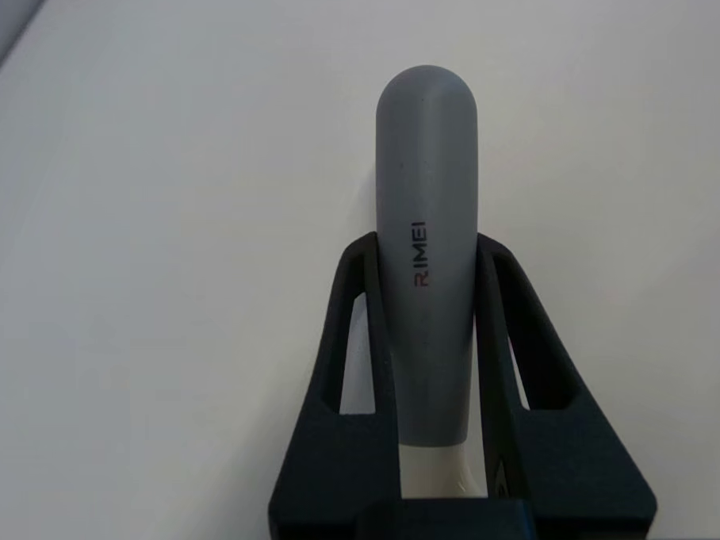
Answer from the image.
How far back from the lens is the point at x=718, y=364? 0.134m.
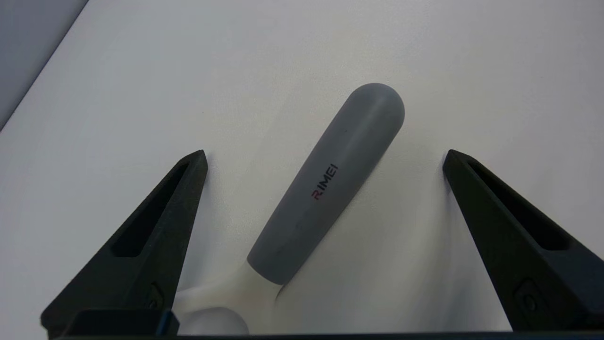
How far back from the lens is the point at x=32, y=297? 0.131m.
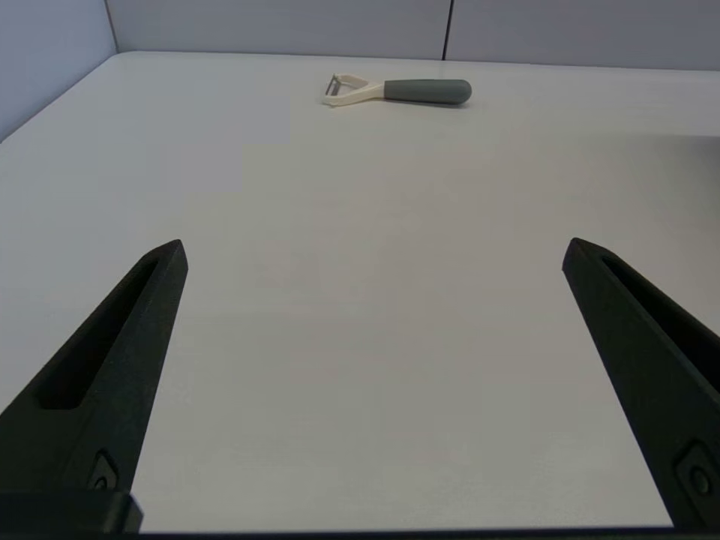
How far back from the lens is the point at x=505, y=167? 0.394m.
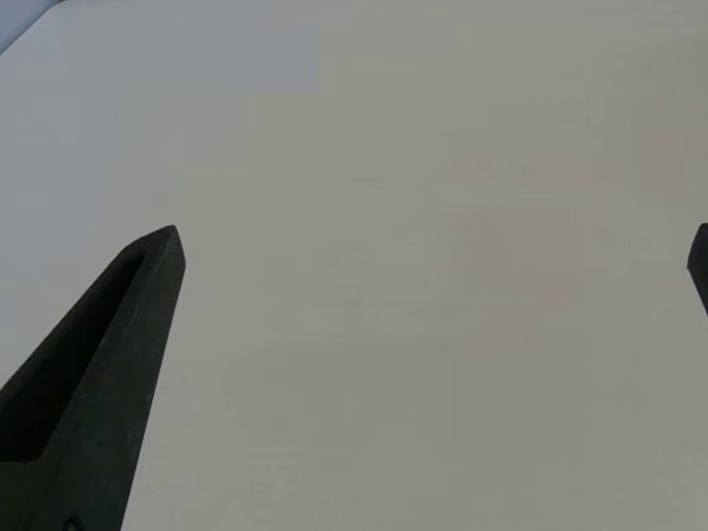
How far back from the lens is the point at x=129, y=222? 0.334m.
